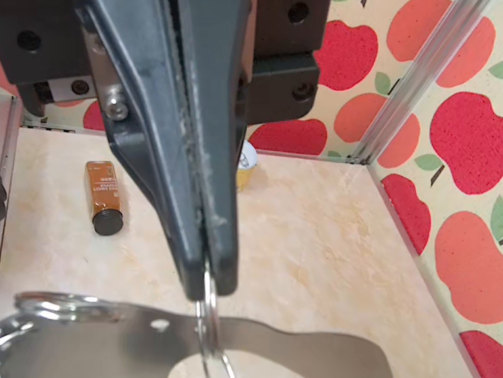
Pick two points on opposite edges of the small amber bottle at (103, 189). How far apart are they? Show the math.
Actual span: about 11.1 cm
Edge pixels: (100, 161), (109, 235)
Span in pixels = sqrt((109 - 100)^2 + (235 - 161)^2) = 75 px
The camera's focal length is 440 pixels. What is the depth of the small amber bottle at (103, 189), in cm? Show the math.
Depth = focal length * actual span / span in pixels = 440 * 11.1 / 75 = 65.1 cm
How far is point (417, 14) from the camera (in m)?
0.796
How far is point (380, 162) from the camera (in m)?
0.988
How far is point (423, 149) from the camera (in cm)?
87.8
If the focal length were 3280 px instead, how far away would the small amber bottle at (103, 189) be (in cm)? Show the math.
Depth = focal length * actual span / span in pixels = 3280 * 11.1 / 75 = 485.4 cm
